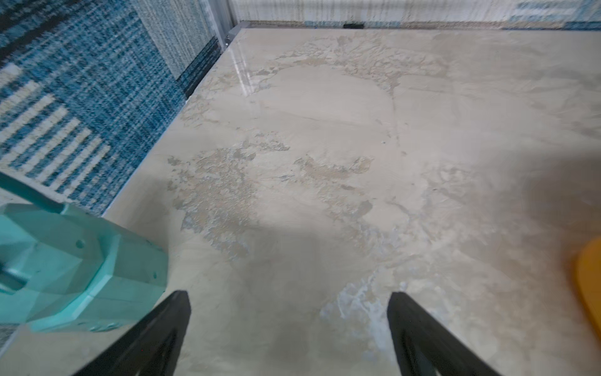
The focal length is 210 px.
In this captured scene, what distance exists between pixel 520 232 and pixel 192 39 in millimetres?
482

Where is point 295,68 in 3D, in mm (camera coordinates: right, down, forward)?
(5, -144, 283)

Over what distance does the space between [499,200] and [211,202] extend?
0.785 ft

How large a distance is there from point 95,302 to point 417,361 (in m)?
0.162

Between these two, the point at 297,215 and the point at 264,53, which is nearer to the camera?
the point at 297,215

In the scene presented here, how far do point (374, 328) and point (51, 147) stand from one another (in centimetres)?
33.9

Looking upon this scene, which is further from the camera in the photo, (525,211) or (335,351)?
(525,211)

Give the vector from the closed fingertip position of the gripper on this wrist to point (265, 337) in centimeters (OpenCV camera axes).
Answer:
(-1.7, 4.5, 4.3)

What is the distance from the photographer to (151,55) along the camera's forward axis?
30.5 cm

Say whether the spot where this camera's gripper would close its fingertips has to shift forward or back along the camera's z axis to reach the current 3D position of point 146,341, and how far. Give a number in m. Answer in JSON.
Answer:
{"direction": "back", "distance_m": 0.029}

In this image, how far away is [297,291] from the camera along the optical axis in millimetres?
150

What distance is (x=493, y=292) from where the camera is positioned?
0.135 metres

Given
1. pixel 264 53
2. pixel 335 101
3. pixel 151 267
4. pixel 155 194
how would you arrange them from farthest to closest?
pixel 264 53 > pixel 335 101 > pixel 155 194 > pixel 151 267

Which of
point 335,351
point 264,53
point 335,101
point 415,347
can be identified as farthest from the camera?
point 264,53

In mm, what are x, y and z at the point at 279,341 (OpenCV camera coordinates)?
(-8, 96, 137)

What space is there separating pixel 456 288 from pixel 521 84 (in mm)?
220

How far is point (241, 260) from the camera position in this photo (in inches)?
6.50

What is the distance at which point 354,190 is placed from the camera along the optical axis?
18.4 centimetres

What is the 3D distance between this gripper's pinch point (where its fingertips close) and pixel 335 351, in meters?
0.066

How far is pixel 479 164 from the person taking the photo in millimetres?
182

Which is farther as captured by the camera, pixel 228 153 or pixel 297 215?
pixel 228 153

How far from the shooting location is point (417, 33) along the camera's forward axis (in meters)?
0.286

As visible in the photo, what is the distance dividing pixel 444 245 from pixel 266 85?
247 millimetres

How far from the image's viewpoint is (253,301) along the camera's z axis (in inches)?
5.90

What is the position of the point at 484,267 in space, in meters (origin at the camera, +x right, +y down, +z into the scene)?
(0.132, 0.054, 0.143)

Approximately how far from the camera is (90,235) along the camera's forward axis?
11.9 centimetres

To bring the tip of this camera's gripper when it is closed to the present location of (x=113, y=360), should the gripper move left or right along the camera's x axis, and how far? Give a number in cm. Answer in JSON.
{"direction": "left", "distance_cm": 4.9}
